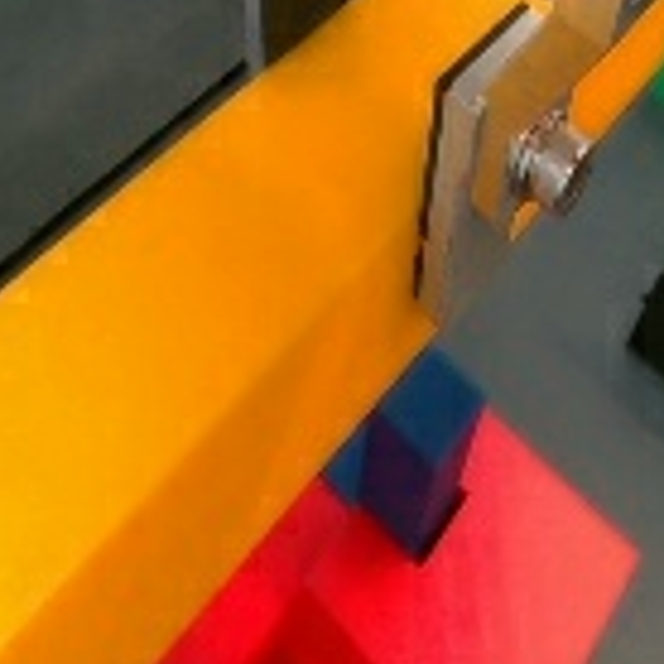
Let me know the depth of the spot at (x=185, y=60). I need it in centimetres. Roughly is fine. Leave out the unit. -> 47
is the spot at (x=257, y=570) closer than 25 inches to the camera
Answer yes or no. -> yes
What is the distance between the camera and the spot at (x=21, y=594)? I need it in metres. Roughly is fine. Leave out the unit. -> 0.10
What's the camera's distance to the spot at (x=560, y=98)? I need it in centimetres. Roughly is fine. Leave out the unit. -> 13
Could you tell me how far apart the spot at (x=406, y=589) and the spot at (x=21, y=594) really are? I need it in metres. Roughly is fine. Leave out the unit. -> 0.20
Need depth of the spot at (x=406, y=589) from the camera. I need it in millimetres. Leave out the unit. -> 288
